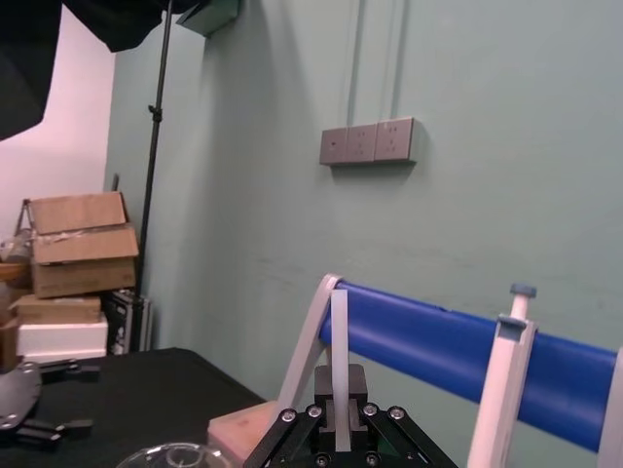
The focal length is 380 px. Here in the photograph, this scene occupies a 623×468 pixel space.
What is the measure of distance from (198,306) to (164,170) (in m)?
0.705

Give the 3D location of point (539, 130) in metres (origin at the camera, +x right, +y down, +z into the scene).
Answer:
(0.379, -0.186, 0.643)

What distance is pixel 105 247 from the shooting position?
173.9 cm

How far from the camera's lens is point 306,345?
1.381ft

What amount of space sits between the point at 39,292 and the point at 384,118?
1.643m

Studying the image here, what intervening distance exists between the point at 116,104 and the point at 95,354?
1.589m

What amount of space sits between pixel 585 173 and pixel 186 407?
74.5cm

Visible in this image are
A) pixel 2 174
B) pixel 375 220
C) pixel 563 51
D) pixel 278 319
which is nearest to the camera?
pixel 563 51

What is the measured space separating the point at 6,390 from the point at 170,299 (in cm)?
130.7

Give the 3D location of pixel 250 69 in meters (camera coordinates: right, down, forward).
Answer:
(-0.220, -0.578, 1.294)

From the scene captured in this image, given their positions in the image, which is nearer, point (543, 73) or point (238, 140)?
point (543, 73)

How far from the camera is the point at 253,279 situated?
121.0 cm

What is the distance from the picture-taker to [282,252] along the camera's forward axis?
1113 millimetres

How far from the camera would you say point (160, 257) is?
175.7 centimetres

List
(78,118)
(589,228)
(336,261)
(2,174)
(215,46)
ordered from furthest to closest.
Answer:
(78,118) > (2,174) > (215,46) > (336,261) > (589,228)

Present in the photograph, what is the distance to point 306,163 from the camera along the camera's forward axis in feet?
3.492

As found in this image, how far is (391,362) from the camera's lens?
0.362m

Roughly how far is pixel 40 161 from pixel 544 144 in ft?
8.617

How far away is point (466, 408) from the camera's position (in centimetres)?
69.7

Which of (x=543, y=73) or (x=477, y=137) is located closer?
(x=543, y=73)

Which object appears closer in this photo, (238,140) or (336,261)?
(336,261)

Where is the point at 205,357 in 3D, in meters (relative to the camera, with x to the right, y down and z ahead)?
(-0.399, 0.427, 1.393)

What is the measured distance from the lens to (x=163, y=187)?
5.819ft
